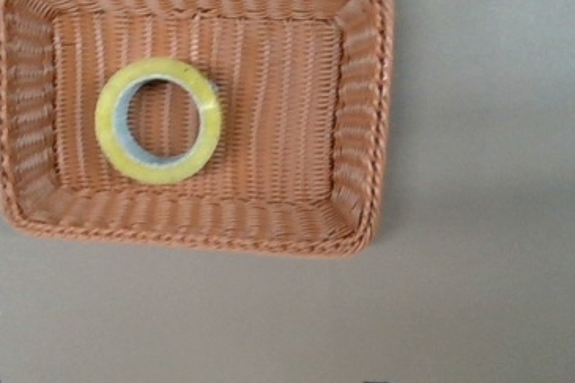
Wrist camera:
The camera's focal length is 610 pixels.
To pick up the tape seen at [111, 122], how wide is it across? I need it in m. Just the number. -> 0.115
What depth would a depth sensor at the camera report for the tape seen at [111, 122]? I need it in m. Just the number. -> 0.551
